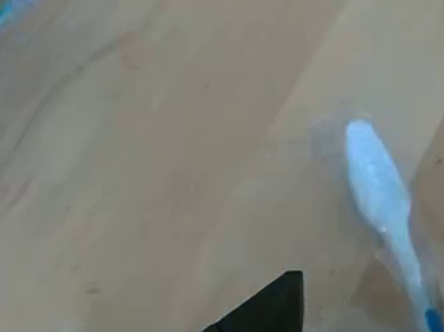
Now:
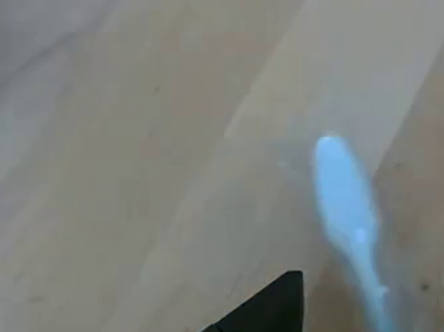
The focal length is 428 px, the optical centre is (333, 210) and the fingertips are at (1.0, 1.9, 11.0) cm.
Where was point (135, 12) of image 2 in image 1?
[184, 14]
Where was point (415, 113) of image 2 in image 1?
out of view
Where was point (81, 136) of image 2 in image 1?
[134, 133]
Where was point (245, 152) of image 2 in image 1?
[287, 146]
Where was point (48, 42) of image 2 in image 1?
[102, 45]
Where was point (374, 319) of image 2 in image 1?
[415, 294]
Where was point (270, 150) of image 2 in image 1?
[311, 144]
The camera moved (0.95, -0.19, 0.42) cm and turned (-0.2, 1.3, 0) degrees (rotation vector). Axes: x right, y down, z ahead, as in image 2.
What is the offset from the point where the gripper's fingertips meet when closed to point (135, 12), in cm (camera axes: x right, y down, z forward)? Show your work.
In image 1: (184, 14)
Lens distortion: small
Corrected for the turn = (184, 14) rotated by (0.2, -1.3, 0) degrees = (173, 11)
Shift in x = 173 − 135 = 38 px
Pixels from centre = 173 − 333 = -160 px
Depth = (focal length × move right − pixels from centre × move ahead) / shift = (428 × 0.95 − (-160) × 0.42) / 38 = (406.6 − (-67.2)) / 38 = 473.8 / 38 = 12.5 cm
Right of the camera = (x − centre x) × depth / focal length = (135 − 333) × 12.5 / 428 = -5.8 cm
Down from the camera = (y − centre y) × depth / focal length = (12 − 210) × 12.5 / 428 = -5.8 cm
From the fingertips = (right, down, depth) − fingertips = (-5.8, -5.8, 12.5) − (1.0, 1.9, 11.0) = (-6.8, -7.7, 1.5) cm
Between the fingers? no
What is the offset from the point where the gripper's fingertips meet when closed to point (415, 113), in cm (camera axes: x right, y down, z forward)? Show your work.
In image 1: out of view, so can't triangulate
Estimated depth ≈ 12.4 cm
Right of the camera = (x − centre x) × depth / focal length = (415 − 333) × 12.4 / 428 = 2.4 cm
Down from the camera = (y − centre y) × depth / focal length = (113 − 210) × 12.4 / 428 = -2.8 cm
From the fingertips = (right, down, depth) − fingertips = (2.4, -2.8, 12.4) − (1.0, 1.9, 11.0) = (1.4, -4.7, 1.4) cm
Between the fingers? no
